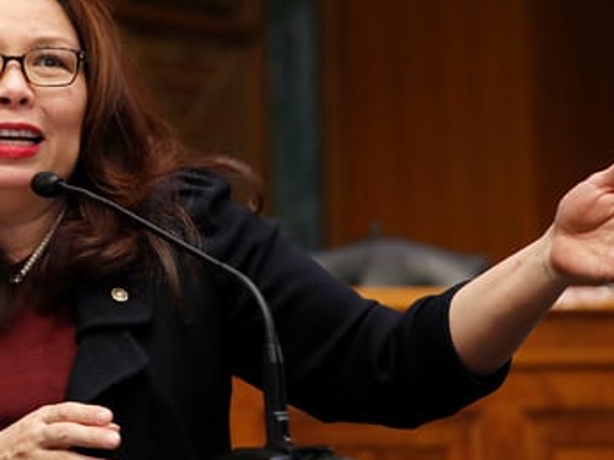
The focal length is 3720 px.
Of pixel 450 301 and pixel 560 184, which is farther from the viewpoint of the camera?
pixel 560 184

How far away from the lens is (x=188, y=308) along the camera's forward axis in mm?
4265

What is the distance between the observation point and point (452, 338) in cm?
389

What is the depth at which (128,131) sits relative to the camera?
4488mm

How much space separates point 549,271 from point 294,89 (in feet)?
33.4

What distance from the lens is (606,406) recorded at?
6.27 meters

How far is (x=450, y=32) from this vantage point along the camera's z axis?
13390 millimetres

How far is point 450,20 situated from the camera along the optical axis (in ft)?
43.9

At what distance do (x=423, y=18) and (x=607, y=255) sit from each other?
395 inches

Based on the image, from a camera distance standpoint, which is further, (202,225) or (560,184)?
(560,184)

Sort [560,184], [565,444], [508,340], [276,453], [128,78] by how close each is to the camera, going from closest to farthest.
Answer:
[276,453]
[508,340]
[128,78]
[565,444]
[560,184]

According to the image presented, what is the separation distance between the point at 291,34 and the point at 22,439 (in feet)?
33.9

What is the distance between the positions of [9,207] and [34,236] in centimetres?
6

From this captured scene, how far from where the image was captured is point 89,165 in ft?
14.5

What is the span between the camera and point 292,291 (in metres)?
4.25

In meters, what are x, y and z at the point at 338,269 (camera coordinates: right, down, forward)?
(0.06, 0.07, 6.99)

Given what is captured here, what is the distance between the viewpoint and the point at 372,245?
7090 mm

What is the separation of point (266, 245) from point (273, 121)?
951 cm

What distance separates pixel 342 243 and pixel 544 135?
980mm

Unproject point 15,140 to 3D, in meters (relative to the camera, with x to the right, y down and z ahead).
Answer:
(-0.34, -0.10, 4.31)

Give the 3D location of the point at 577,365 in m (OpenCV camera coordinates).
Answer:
(0.46, 0.23, 6.31)

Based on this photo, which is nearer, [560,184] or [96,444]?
[96,444]

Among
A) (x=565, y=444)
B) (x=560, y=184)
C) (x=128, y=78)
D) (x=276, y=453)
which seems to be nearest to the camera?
(x=276, y=453)
